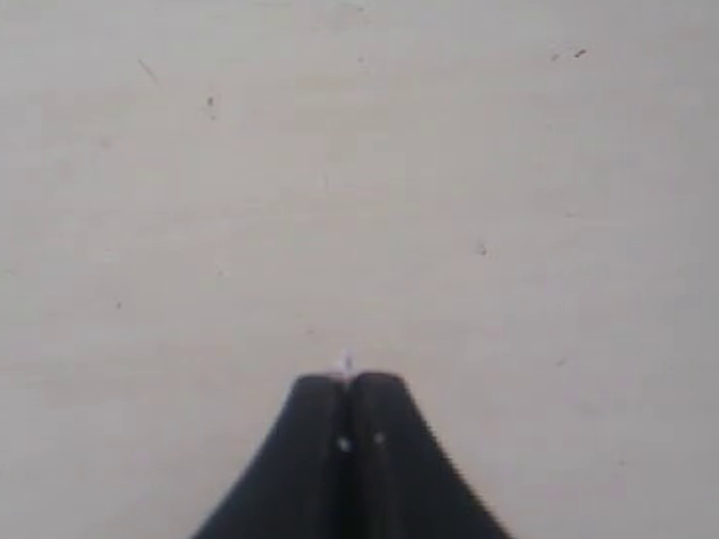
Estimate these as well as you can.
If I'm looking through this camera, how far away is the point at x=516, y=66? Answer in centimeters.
I'd say 51.4 centimeters.
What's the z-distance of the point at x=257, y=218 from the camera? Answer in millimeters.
Estimated at 434 millimeters.
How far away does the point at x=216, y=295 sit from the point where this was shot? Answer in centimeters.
Looks like 39.8 centimeters.
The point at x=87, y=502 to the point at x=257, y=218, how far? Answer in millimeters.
Just about 152 millimeters.
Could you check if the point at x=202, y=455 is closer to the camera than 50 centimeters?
yep
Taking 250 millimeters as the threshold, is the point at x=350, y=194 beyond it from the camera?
yep
